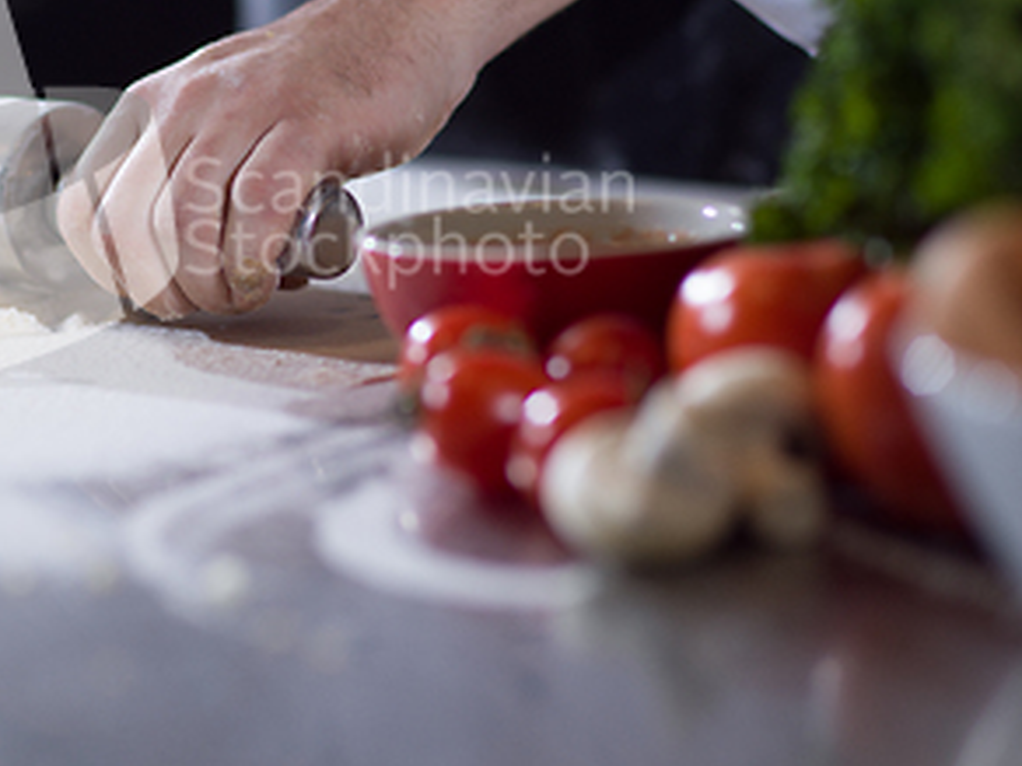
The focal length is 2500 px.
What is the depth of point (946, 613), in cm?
70.1
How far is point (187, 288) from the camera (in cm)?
95.9
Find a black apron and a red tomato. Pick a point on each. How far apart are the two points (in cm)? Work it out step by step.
Black apron: at (561, 71), depth ≈ 139.8 cm
Red tomato: at (876, 407), depth ≈ 68.9 cm
Gap across the image ≈ 12.3 cm
Depth gap = 139.8 − 68.9 = 70.9 cm
Distance = √(gap across the image² + depth gap²) = √(12.3² + 70.9²) = 72.0 cm
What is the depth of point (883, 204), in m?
0.742
